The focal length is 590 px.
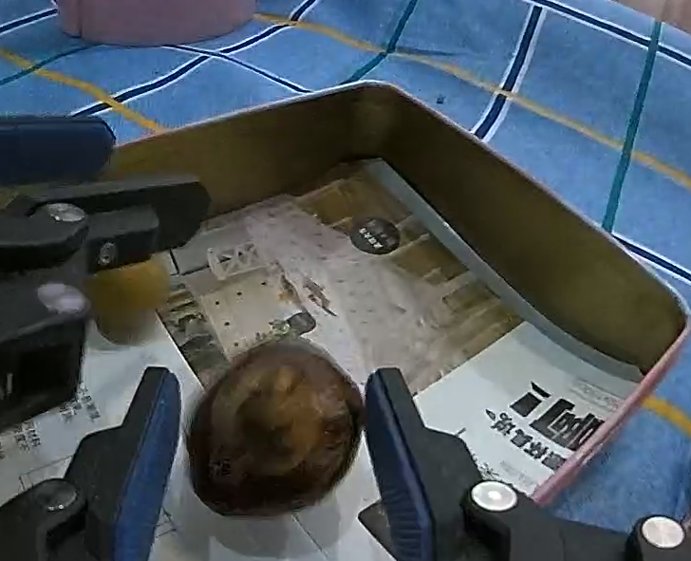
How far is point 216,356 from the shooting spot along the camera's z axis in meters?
0.17

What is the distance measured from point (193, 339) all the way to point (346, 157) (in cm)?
10.6

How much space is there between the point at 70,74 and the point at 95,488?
0.901 feet

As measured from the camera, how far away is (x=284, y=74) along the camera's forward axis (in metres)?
0.31

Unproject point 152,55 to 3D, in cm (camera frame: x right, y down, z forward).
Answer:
(-11.1, -13.1, 30.9)

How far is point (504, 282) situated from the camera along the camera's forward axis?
209 mm

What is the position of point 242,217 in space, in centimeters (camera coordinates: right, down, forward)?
(-3.9, -2.4, 21.7)

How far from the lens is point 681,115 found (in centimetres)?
28.7

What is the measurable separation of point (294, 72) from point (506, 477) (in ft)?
0.81

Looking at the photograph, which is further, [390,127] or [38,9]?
[38,9]

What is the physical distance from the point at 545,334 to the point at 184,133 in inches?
5.44

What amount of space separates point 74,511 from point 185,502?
69 millimetres

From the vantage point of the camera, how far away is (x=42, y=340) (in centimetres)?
6.7

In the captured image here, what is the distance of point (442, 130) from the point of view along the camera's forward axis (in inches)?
8.08

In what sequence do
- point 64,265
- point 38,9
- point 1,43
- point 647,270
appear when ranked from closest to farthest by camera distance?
point 64,265 → point 647,270 → point 1,43 → point 38,9

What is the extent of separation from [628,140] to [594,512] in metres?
0.22

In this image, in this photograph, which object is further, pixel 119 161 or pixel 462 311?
pixel 462 311

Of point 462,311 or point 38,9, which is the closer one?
point 462,311

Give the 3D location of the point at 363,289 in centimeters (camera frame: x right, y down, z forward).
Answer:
(0.6, 0.3, 20.0)

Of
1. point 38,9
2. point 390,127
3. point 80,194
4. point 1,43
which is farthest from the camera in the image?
point 38,9

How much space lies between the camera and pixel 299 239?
21.3 centimetres

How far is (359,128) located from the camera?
0.23 metres

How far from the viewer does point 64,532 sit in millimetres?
70
